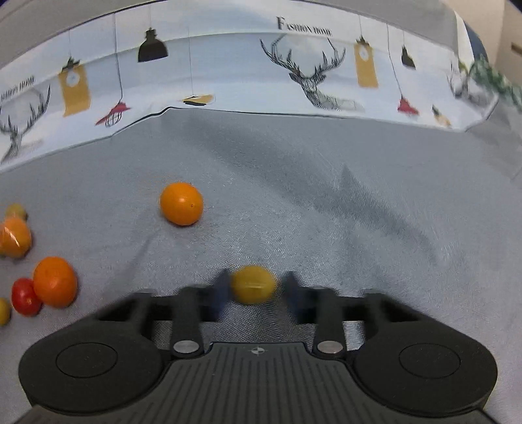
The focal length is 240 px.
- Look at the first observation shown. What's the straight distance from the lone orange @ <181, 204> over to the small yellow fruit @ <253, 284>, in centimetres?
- 8.8 cm
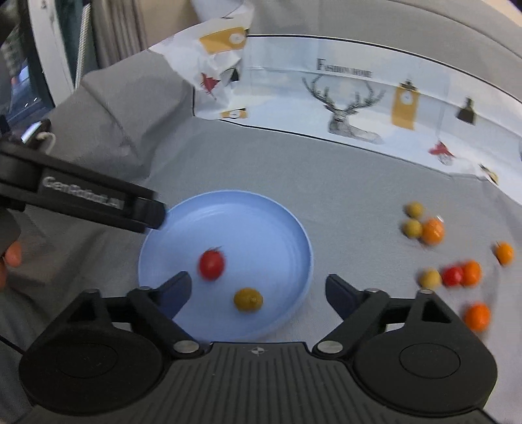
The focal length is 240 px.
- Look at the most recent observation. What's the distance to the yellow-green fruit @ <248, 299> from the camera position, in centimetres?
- 23.2 cm
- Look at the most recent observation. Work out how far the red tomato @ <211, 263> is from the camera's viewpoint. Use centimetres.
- 25.3 cm
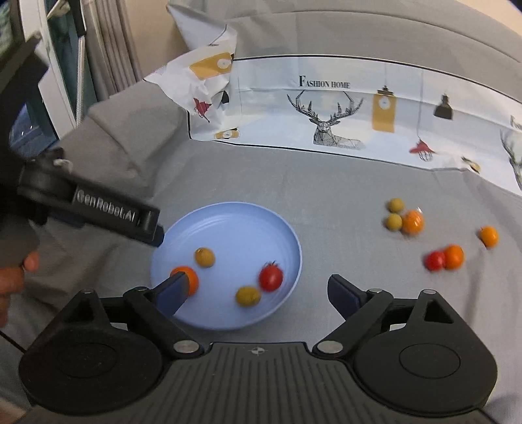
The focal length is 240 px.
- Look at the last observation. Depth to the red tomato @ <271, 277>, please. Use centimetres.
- 28.0 cm
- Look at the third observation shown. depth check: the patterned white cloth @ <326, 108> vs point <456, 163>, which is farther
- the patterned white cloth @ <326, 108>
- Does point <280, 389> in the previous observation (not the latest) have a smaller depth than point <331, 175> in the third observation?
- yep
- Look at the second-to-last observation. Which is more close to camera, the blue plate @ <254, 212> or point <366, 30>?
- the blue plate @ <254, 212>
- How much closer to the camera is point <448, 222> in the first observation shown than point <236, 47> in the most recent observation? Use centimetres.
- 30.7 cm
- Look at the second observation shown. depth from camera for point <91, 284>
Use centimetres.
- 25.7 cm
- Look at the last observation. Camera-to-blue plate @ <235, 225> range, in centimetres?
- 36.0 cm
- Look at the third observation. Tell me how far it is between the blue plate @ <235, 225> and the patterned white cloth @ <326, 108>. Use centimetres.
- 40.7 cm
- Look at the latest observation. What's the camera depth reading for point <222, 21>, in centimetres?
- 47.5 cm
